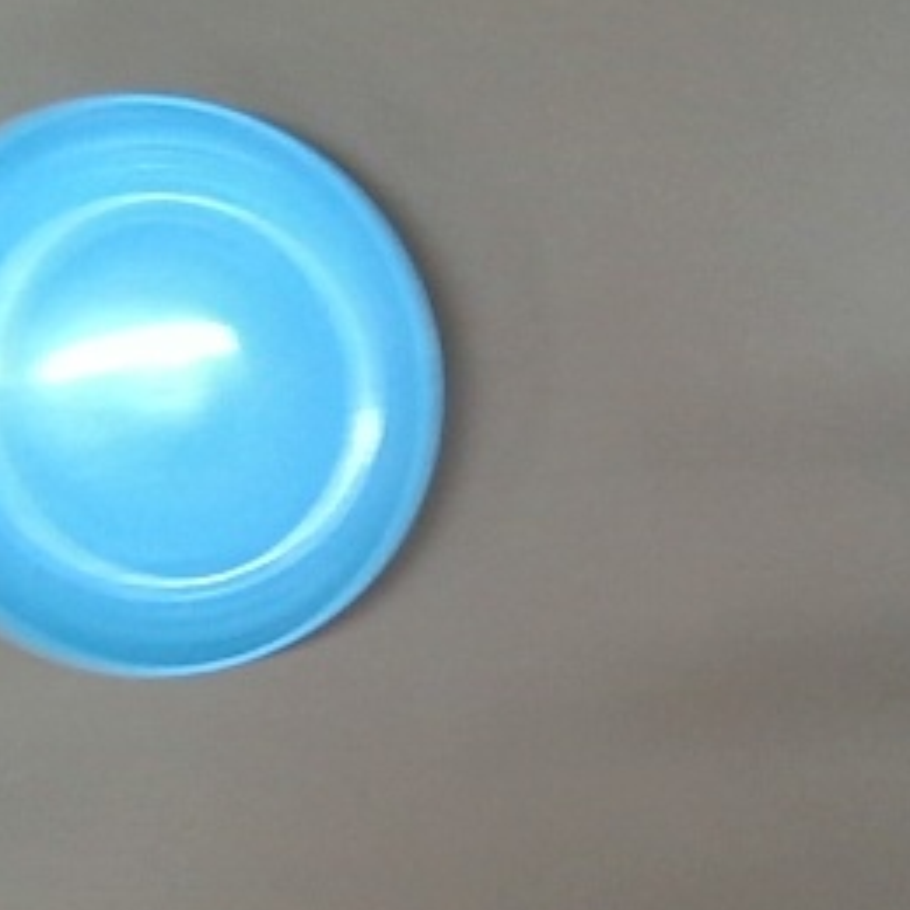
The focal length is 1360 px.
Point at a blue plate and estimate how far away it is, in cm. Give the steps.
Location: (152, 355)
Edge pixels: (148, 96), (148, 673)
Span in the image = 673 - 96 = 577 px
Actual span ≈ 19.9 cm
Distance = focal length × actual span / span in the image = 1360 × 19.9 / 577 = 46.9 cm
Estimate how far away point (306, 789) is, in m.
0.516
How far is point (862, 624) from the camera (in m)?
0.507
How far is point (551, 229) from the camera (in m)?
0.483
